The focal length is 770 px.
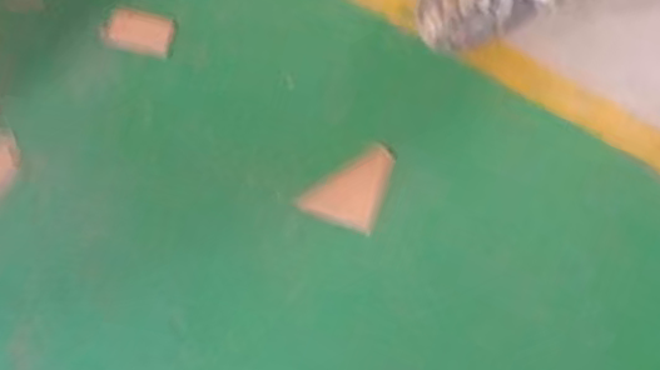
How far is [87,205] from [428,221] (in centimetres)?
41.7

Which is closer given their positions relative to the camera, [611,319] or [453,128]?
[611,319]

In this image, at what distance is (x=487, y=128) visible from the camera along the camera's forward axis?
97.1 cm

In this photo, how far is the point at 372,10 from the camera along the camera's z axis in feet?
3.280

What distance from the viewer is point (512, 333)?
901 mm

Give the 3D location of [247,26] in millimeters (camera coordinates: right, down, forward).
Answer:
(-106, -203, 994)

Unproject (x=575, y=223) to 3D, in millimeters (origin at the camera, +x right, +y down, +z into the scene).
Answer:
(297, 46, 926)

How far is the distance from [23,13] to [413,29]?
49.9cm

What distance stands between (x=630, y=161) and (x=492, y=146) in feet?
0.546

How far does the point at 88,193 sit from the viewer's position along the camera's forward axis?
0.951 m

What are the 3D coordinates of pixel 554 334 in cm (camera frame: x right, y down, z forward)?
(26.0, 17.4, 88.8)

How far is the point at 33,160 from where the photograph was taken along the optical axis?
958 mm

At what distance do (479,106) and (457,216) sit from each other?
0.145m

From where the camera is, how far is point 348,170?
948mm

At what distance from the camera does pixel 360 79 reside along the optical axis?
3.225 feet

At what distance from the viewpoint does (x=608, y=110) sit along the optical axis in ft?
3.151

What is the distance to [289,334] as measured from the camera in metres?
0.923

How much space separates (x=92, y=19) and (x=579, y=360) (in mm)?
734

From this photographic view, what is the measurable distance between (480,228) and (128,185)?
1.427 feet
